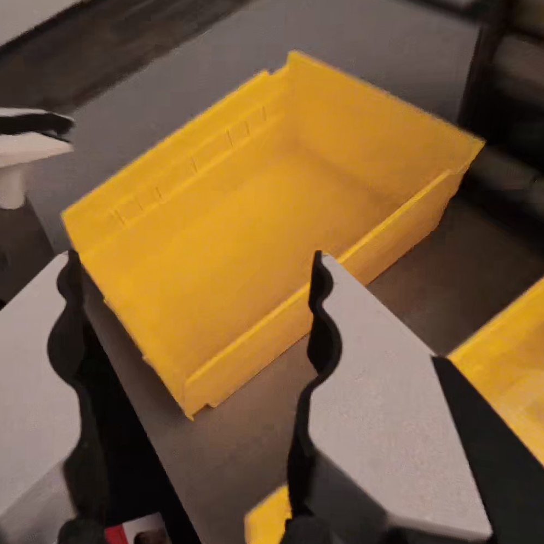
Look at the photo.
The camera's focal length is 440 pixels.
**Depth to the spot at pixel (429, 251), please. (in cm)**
43.0 centimetres

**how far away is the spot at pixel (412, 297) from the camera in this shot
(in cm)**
40.6 centimetres

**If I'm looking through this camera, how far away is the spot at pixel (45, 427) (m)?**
0.068 metres

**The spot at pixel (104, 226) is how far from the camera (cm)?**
41.1 centimetres

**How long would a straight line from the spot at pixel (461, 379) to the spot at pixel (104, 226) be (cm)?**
38.4 centimetres

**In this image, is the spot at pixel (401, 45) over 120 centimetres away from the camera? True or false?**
false

